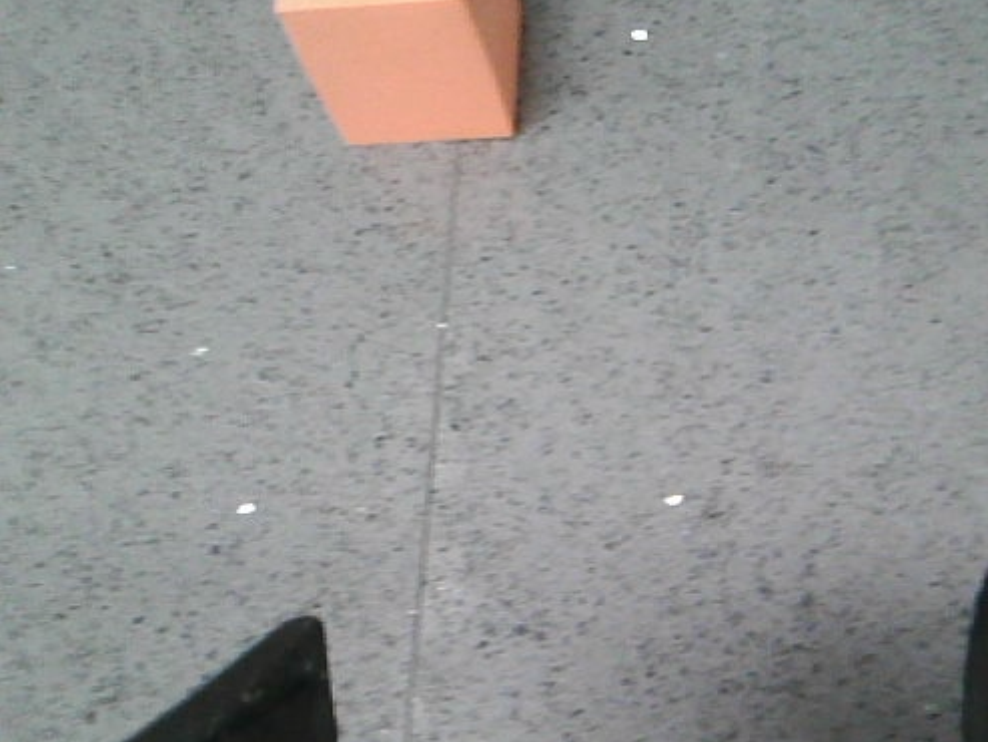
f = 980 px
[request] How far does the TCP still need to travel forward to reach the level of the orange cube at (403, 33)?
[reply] Approx. 22.5 centimeters
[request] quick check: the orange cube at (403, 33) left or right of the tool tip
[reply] Left
